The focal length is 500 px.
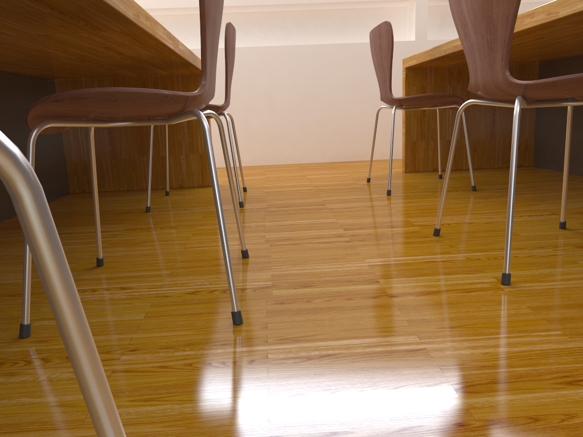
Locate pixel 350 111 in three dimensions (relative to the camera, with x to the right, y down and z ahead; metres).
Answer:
(0.41, -0.74, 3.48)

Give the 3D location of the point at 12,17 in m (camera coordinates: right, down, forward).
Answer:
(-0.54, -0.39, 0.98)

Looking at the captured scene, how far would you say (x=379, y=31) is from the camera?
208 cm

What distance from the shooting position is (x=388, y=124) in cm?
352

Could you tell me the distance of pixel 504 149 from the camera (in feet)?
9.14

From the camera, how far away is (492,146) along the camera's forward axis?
2.78m

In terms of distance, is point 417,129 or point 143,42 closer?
point 143,42

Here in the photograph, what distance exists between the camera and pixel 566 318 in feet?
2.74

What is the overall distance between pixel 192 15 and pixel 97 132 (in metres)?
1.44

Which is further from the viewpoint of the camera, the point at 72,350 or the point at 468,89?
the point at 468,89

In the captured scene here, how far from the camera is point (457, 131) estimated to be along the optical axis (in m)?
1.30

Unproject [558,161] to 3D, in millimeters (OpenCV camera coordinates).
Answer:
(1358, -288, 2571)

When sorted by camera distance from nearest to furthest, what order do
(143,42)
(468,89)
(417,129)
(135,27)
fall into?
(135,27), (468,89), (143,42), (417,129)

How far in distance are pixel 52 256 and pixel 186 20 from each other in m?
3.64

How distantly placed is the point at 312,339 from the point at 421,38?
3.08 metres

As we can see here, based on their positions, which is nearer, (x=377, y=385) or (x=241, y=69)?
(x=377, y=385)

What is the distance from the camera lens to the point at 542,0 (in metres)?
3.56

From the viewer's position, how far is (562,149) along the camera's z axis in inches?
99.4

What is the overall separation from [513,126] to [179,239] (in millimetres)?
946

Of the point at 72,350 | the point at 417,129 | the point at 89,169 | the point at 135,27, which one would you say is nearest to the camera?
the point at 72,350

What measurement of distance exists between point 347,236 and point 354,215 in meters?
0.29

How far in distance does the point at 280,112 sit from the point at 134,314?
8.82 ft

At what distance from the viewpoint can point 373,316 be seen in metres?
0.88
